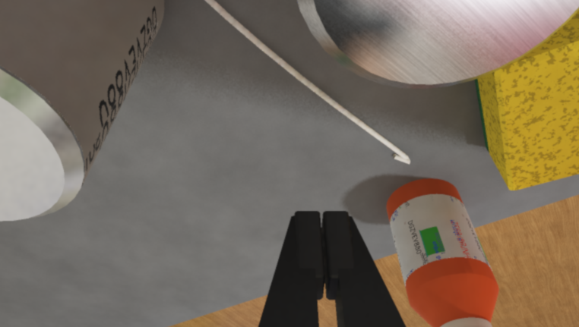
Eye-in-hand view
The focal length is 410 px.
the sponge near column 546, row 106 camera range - 20.4 cm
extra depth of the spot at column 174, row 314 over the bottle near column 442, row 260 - 18.2 cm
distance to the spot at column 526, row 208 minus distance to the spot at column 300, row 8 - 21.8 cm
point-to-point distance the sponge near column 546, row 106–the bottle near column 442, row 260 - 10.2 cm
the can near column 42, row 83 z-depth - 10.5 cm
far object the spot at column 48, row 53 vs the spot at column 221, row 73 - the spot at column 221, row 73
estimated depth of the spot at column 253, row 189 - 30.0 cm
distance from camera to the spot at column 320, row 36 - 10.4 cm
